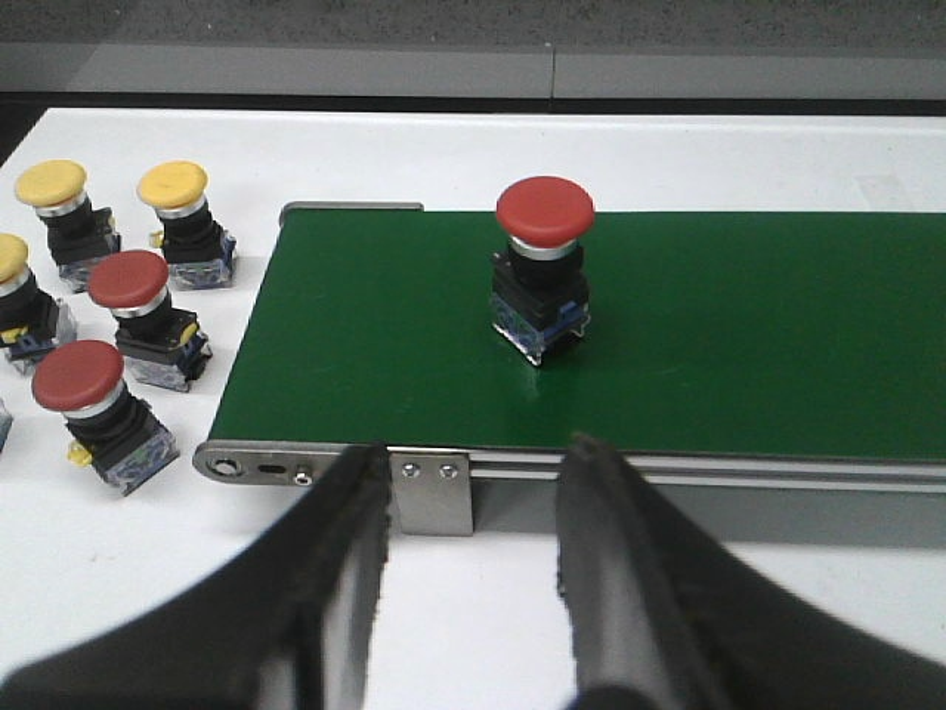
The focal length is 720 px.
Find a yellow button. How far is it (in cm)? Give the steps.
Position in the image: (172, 185)
Endpoints: (138, 192), (207, 178)
Apparent size = sqrt((207 - 138)**2 + (192 - 178)**2) = 70 px
True size ~ 3.7 cm
Depth = focal length * true size / apparent size = 720 * 3.7 / 70 = 38.1 cm
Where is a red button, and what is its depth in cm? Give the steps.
Position in the image: (547, 210)
Endpoints: (497, 212), (593, 212)
Apparent size = 593 - 497 = 96 px
True size ~ 3.7 cm
Depth = focal length * true size / apparent size = 720 * 3.7 / 96 = 27.8 cm
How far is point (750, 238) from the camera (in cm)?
37.5
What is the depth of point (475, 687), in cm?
30.0
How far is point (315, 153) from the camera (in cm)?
55.1
